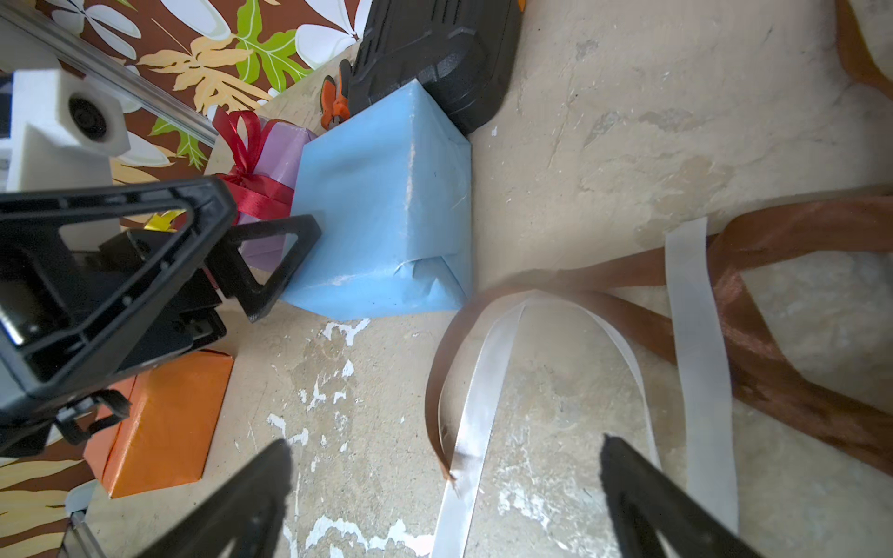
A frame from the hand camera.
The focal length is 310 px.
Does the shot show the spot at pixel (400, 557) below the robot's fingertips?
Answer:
Yes.
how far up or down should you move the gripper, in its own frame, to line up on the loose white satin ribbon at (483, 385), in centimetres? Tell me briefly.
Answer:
It's 6.6 centimetres down in the gripper's frame.
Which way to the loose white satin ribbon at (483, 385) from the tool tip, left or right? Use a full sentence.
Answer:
From the hand's current position, the loose white satin ribbon at (483, 385) is to the right.
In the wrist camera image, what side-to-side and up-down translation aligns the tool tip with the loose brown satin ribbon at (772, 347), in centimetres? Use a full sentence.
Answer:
To aim the arm at the loose brown satin ribbon at (772, 347), jog it 14.1 centimetres right and 0.2 centimetres up.
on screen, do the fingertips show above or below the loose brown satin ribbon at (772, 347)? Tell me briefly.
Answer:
The fingertips appear below the loose brown satin ribbon at (772, 347) in the picture.
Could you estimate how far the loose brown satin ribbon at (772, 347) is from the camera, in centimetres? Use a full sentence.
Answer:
The distance from the camera to the loose brown satin ribbon at (772, 347) is 13.5 centimetres.
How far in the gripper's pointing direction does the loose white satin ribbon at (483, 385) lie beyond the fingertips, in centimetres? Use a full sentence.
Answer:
In the pointing direction, the distance still to close between the jaws and the loose white satin ribbon at (483, 385) is 9.6 centimetres.
